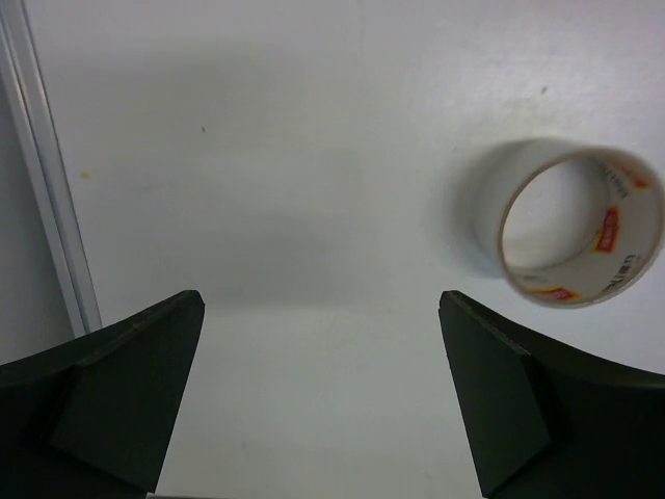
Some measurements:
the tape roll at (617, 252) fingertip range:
17.8 cm
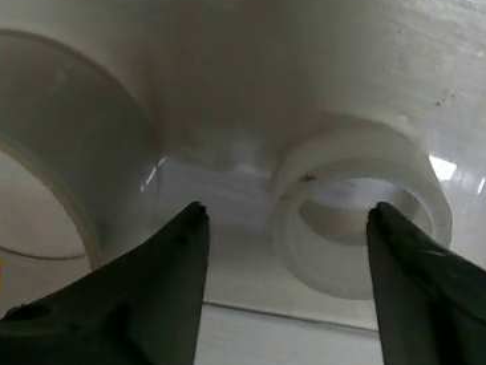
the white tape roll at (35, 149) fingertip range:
6.7 cm
